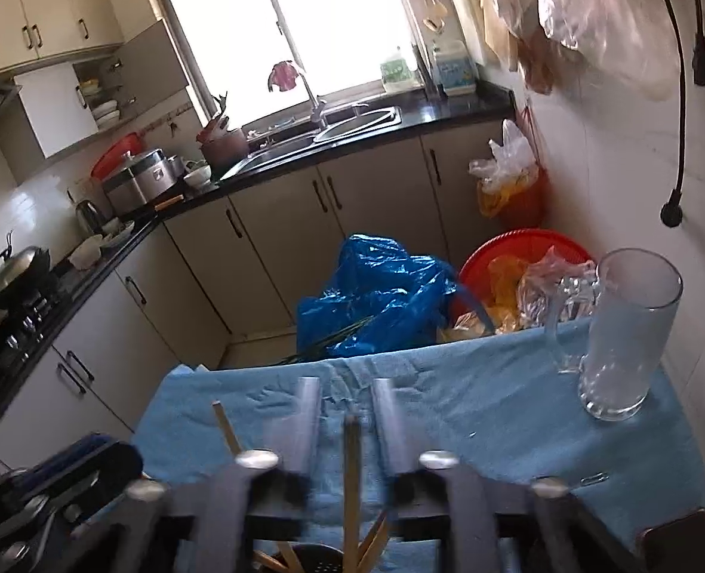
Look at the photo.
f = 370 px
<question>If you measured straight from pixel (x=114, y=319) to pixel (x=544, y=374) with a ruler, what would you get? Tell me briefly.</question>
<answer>From pixel (x=114, y=319) to pixel (x=544, y=374) it is 1.26 meters.</answer>
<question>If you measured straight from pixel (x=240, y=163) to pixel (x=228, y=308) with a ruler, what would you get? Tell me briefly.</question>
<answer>From pixel (x=240, y=163) to pixel (x=228, y=308) it is 0.69 meters.</answer>
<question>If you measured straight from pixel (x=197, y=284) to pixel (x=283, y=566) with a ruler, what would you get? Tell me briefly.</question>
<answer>From pixel (x=197, y=284) to pixel (x=283, y=566) it is 1.57 meters.</answer>
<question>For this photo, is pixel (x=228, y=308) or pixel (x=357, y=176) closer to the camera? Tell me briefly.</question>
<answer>Pixel (x=228, y=308) and pixel (x=357, y=176) differ in depth, and the closer of them is pixel (x=357, y=176).</answer>
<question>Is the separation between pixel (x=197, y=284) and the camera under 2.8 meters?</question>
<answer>yep</answer>
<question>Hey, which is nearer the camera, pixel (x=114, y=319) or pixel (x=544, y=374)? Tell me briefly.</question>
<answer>Between pixel (x=114, y=319) and pixel (x=544, y=374), the one that comes first in depth is pixel (x=544, y=374).</answer>
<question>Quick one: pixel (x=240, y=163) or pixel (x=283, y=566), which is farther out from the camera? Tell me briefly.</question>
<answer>Comparing pixel (x=240, y=163) and pixel (x=283, y=566), the more distant object is pixel (x=240, y=163).</answer>
